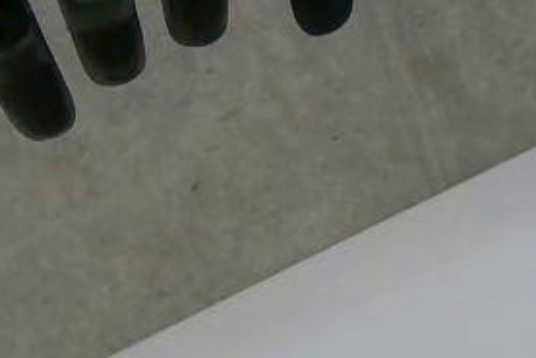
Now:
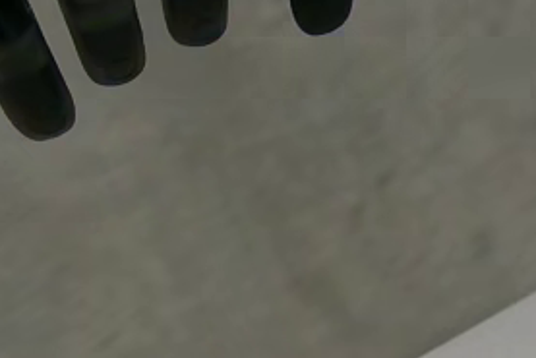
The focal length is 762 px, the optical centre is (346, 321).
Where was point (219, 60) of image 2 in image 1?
out of view
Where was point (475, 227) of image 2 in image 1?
out of view
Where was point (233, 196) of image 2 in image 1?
out of view
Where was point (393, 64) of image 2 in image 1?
out of view
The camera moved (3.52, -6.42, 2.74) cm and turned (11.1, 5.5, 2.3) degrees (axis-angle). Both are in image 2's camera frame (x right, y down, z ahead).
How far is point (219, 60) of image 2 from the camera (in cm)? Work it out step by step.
In image 1: out of view, so can't triangulate
Depth by eye ≈ 64.5 cm
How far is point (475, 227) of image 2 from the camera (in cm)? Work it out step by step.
In image 1: out of view, so can't triangulate
Depth by eye ≈ 75.6 cm
